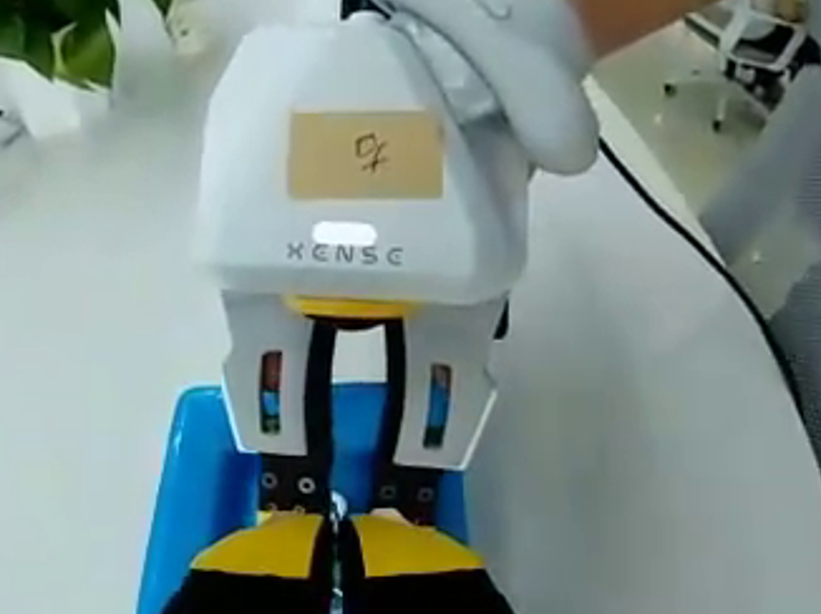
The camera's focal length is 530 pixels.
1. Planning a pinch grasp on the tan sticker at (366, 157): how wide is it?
16 mm
